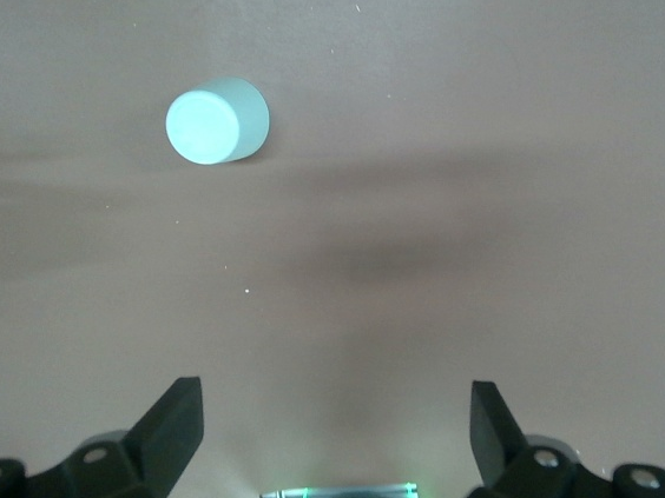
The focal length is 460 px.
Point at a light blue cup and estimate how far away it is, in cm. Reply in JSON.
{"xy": [217, 123], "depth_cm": 34.5}
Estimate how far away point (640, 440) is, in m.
0.55
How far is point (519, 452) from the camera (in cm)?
11.1
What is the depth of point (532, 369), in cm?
51.5
